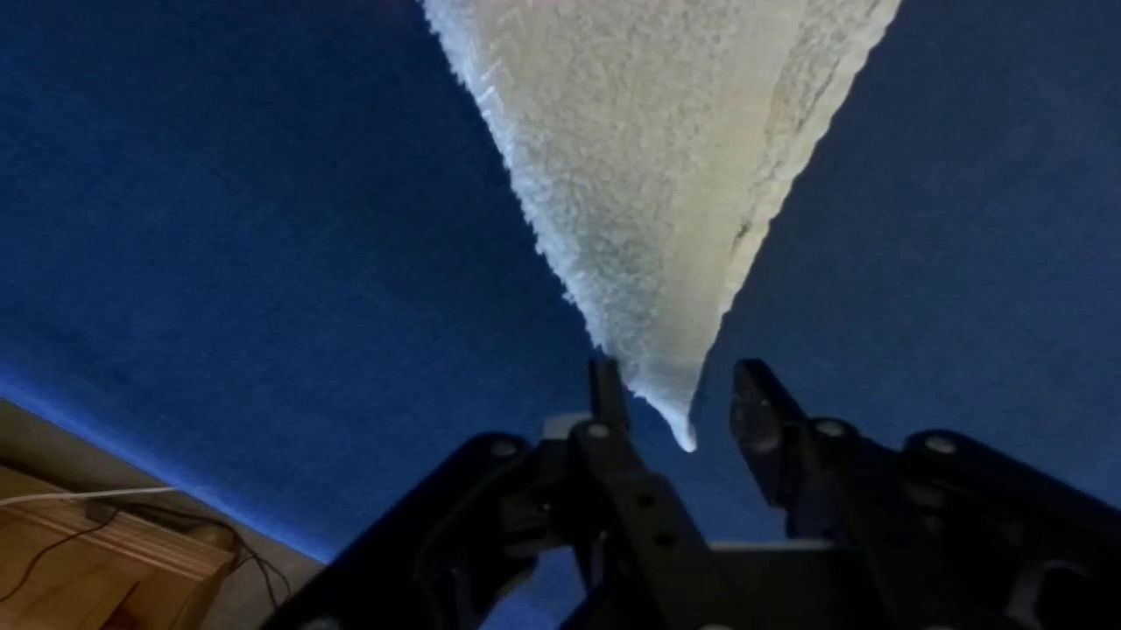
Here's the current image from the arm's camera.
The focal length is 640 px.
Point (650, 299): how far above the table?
0.7 inches.
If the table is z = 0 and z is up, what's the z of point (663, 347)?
0.8 inches.
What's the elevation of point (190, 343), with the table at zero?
0.0 inches.
